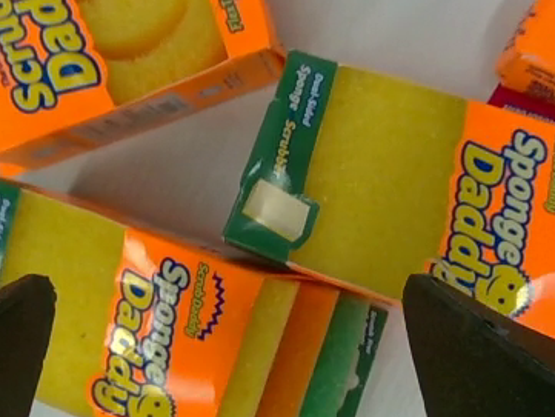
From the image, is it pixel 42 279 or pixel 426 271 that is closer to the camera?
pixel 42 279

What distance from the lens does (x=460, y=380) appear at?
0.384ft

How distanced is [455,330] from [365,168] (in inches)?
3.57

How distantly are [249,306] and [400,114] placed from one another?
3.19 inches

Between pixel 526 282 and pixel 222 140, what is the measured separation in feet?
0.472

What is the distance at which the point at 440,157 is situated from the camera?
19.8 centimetres

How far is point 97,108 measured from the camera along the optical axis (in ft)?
0.790

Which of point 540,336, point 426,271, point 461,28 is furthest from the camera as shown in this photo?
point 461,28

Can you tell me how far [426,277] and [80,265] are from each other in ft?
0.411

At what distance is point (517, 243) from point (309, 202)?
66 mm

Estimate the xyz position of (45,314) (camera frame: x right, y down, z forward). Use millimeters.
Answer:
(-56, 26, 142)

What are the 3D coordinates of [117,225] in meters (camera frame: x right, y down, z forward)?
(-0.057, 0.006, 0.211)

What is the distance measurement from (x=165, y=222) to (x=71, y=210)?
0.067 meters

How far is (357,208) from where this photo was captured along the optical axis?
0.659 ft

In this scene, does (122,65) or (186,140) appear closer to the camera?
(122,65)

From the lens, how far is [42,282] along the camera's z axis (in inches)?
5.51

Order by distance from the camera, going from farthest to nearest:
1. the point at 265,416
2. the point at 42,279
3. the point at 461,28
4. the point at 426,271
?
the point at 461,28, the point at 265,416, the point at 426,271, the point at 42,279

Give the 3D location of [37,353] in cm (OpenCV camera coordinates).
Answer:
(-5.5, 3.3, 13.6)

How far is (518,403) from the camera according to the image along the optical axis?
0.094 m

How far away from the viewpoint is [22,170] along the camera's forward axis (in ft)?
0.942

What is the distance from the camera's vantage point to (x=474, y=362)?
110mm

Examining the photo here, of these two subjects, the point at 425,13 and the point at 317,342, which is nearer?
the point at 317,342

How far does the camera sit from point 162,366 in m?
0.202
